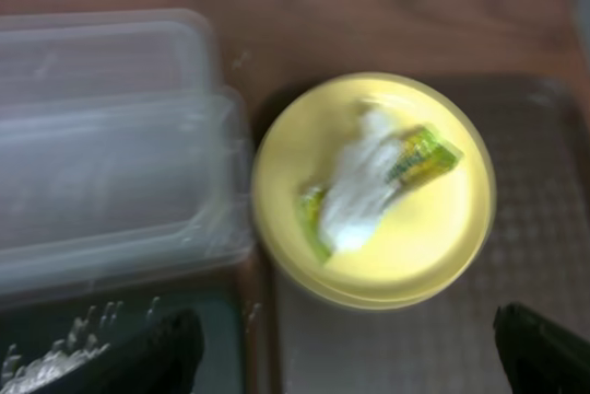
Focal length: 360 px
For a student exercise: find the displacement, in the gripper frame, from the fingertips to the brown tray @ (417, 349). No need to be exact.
2 inches right, then 6 inches down, then 5 inches forward
